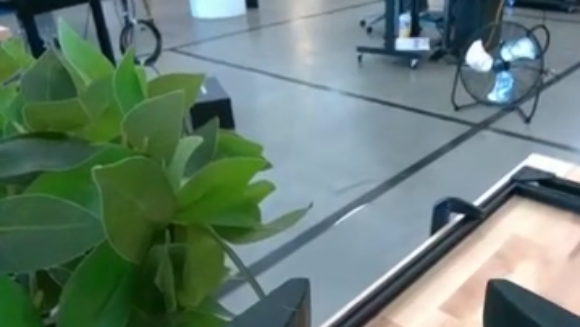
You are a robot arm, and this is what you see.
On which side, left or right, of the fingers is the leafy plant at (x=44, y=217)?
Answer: Left.
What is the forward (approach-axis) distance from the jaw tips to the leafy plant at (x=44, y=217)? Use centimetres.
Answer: About 3.5 cm.
